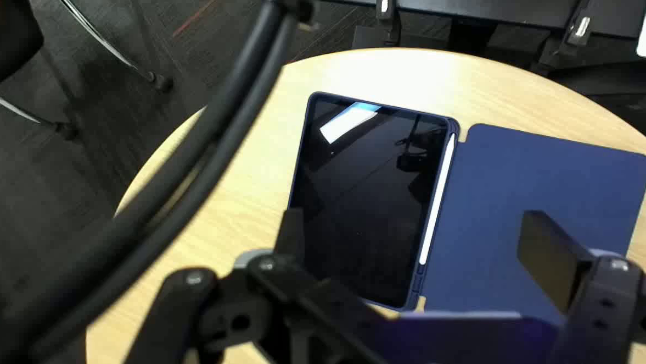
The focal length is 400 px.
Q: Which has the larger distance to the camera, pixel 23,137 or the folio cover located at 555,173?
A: Pixel 23,137.
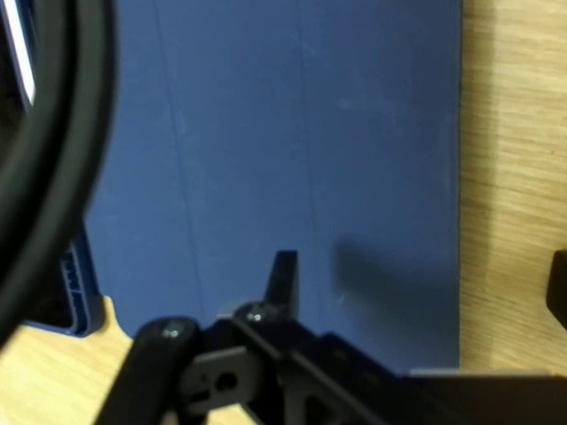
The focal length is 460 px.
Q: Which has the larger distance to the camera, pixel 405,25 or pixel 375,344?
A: Pixel 375,344.
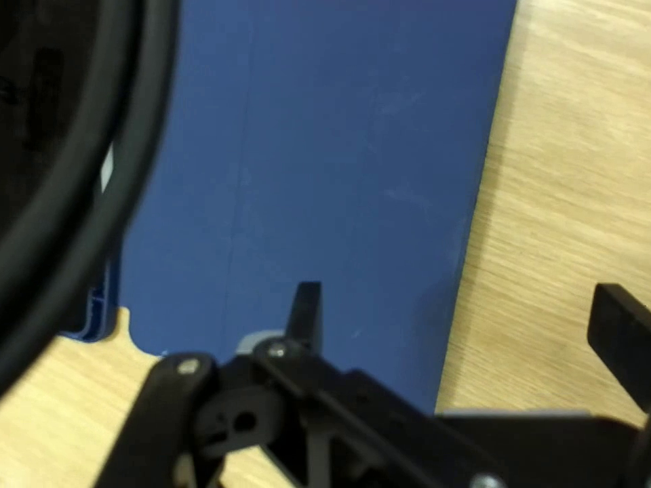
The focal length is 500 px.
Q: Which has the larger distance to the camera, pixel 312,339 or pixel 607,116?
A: Pixel 607,116.
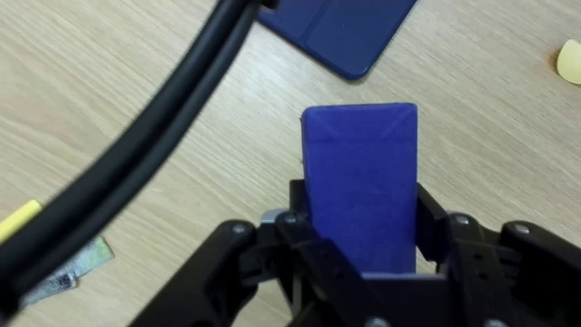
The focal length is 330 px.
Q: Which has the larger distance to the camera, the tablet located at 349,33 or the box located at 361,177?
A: The tablet.
